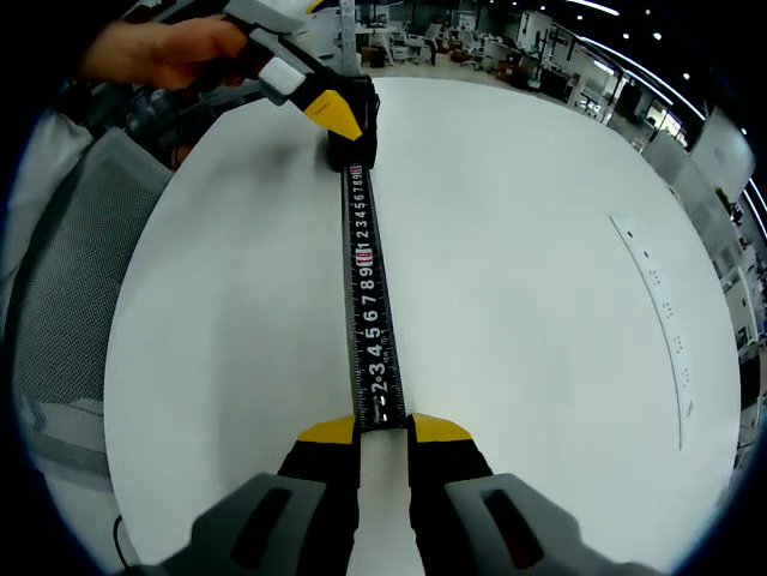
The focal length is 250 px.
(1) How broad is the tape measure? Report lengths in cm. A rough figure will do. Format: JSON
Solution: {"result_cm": 2}
